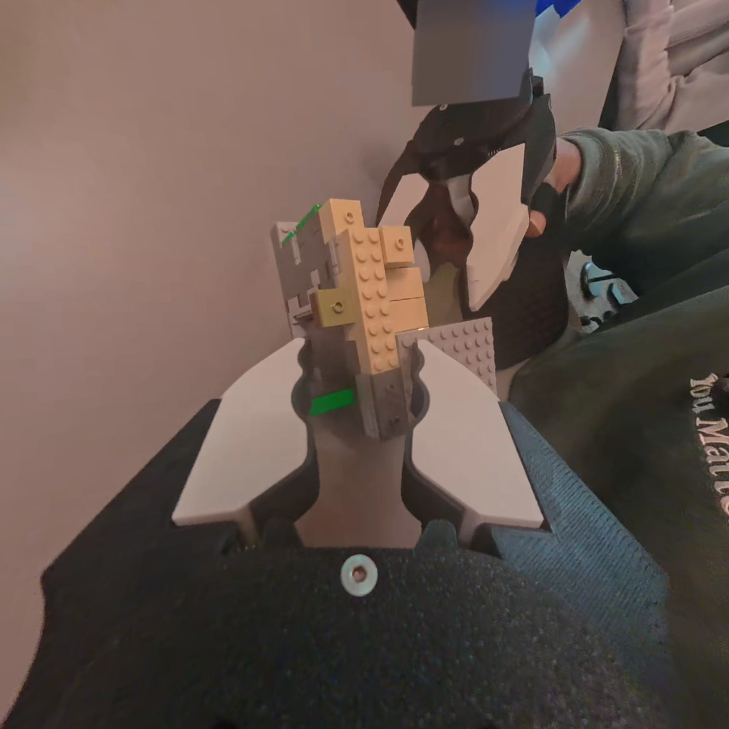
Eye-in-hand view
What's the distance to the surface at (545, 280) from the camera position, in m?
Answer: Approximately 0.356 meters.
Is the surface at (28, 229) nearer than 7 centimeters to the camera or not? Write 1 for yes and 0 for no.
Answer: 0
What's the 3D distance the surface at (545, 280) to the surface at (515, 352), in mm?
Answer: Approximately 101 millimeters.
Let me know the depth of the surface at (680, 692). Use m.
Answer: Approximately 0.176 meters.
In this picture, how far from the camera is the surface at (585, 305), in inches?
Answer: Approximately 81.3 inches.
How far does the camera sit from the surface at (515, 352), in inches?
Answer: Approximately 12.9 inches.
